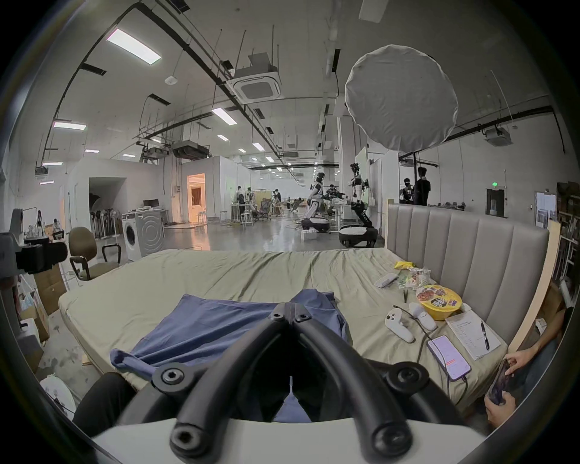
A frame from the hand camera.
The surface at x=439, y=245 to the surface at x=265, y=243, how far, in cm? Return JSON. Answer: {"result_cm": 318.8}
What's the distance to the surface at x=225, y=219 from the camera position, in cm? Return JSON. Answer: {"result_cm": 702.1}
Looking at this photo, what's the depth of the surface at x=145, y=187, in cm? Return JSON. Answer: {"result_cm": 550.6}
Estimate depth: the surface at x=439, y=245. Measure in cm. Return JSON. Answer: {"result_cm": 59.6}
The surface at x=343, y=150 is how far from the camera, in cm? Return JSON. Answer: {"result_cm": 547.9}
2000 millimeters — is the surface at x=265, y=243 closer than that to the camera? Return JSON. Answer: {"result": false}
